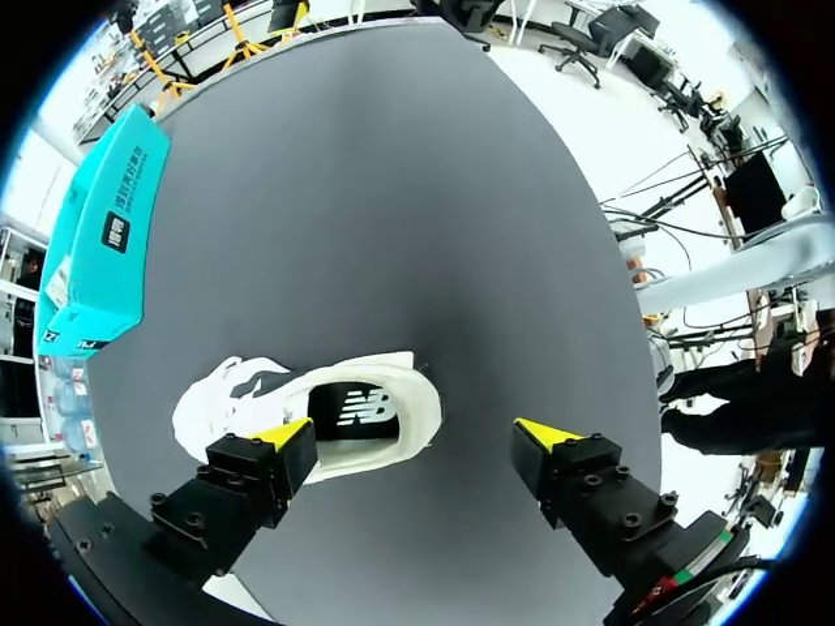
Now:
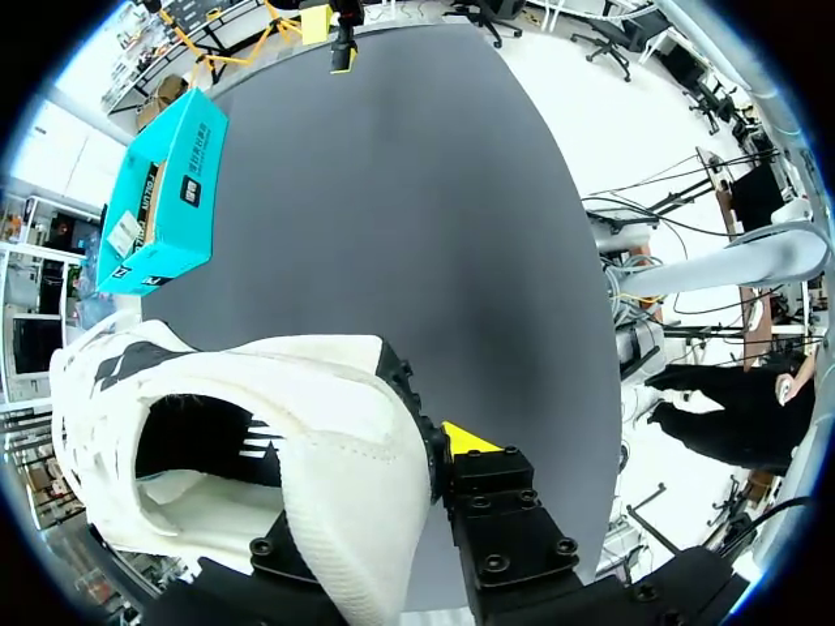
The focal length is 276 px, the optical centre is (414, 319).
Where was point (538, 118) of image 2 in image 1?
[539, 117]
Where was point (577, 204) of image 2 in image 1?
[601, 220]
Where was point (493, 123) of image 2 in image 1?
[489, 123]
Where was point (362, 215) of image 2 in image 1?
[320, 254]
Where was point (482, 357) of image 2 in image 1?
[506, 444]
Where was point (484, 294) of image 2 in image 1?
[505, 357]
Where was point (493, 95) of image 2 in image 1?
[484, 92]
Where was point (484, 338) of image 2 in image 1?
[509, 418]
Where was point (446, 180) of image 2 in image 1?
[438, 197]
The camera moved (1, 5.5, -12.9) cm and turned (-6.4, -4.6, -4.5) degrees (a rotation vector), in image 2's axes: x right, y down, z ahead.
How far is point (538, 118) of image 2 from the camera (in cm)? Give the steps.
Match in image 1: (539, 117)
Lens distortion: too large to triangulate
Estimated depth: about 40.1 cm
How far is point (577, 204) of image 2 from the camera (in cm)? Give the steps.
Match in image 1: (601, 220)
Lens distortion: too large to triangulate
Estimated depth: about 39.4 cm
